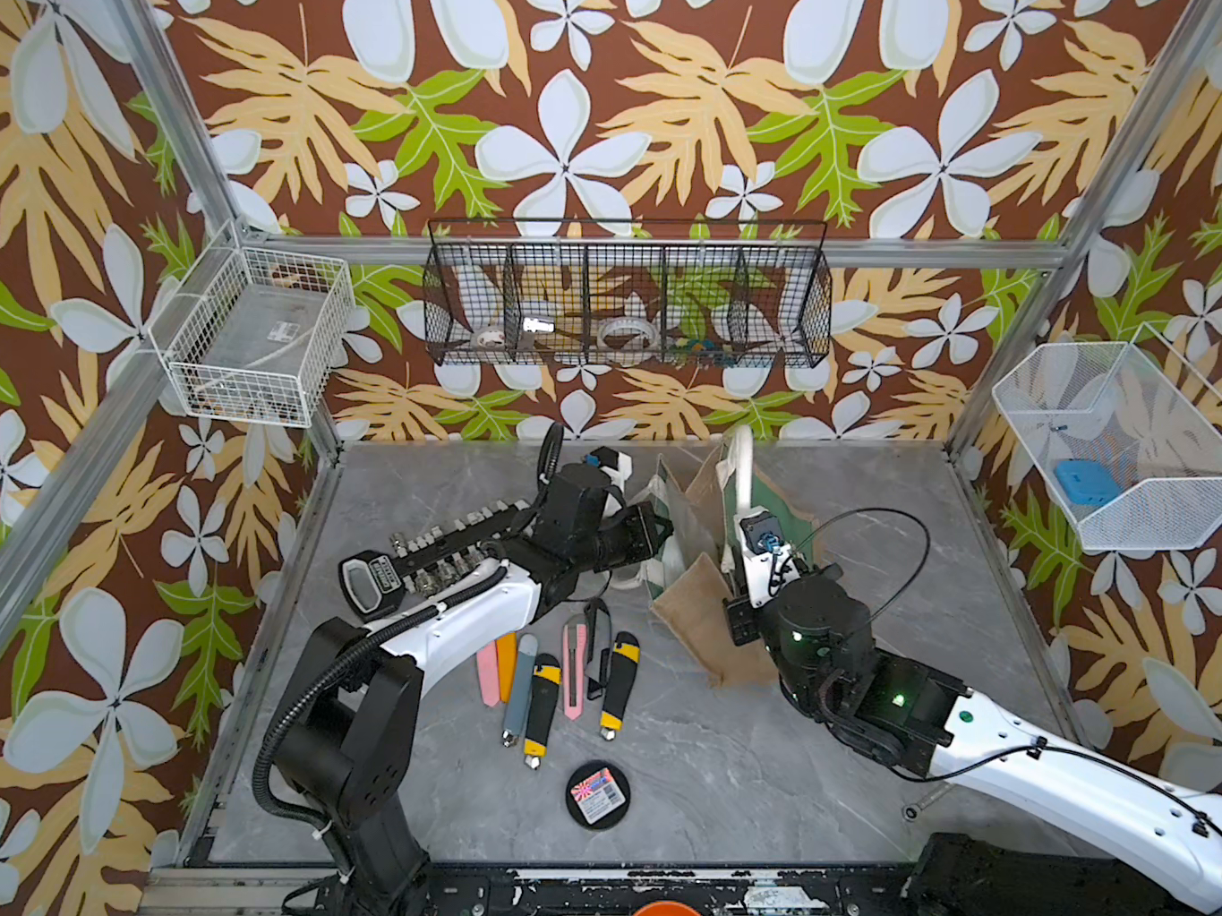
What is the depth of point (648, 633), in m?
0.981
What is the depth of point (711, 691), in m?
0.919
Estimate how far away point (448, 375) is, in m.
1.151
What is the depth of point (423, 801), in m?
0.833
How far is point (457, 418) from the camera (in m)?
1.227
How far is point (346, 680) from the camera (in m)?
0.518
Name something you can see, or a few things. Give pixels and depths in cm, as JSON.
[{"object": "small black yellow utility knife", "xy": [625, 651], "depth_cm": 94.7}, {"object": "round black tin", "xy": [597, 795], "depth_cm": 82.1}, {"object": "slim pink utility knife", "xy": [573, 635], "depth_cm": 96.6}]
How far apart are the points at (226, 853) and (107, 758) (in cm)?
18.9
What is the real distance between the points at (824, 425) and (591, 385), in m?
0.449
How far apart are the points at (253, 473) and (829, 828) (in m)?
0.962
